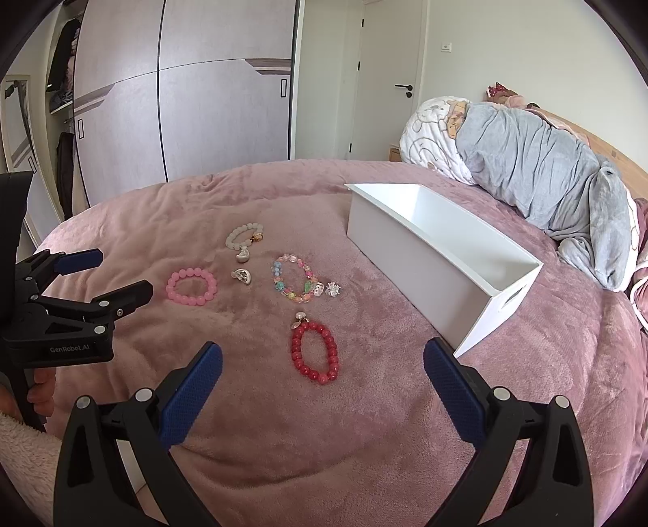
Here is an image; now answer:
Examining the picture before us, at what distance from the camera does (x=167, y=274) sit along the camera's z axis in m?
0.314

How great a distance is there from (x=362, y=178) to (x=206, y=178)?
417 mm

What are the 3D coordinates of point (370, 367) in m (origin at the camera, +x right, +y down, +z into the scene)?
(0.047, 0.104, 0.233)

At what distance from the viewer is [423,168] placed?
0.864m

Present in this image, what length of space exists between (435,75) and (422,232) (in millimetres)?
1867

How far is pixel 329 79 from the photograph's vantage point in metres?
1.991

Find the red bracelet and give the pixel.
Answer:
(315,351)

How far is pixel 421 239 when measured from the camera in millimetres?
271

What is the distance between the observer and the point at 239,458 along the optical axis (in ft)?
0.489

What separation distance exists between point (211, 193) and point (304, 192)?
0.701ft

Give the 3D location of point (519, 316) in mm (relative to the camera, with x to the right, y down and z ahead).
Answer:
(307, 81, 297)

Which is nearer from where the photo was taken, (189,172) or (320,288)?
(320,288)

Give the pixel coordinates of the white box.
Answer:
(425, 259)

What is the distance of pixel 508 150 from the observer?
2.119 feet

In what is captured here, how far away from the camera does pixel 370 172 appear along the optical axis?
697mm

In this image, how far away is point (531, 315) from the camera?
29.6cm

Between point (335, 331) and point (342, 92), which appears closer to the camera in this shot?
point (335, 331)

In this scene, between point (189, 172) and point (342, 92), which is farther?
point (342, 92)

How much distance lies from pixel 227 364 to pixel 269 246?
0.207 m
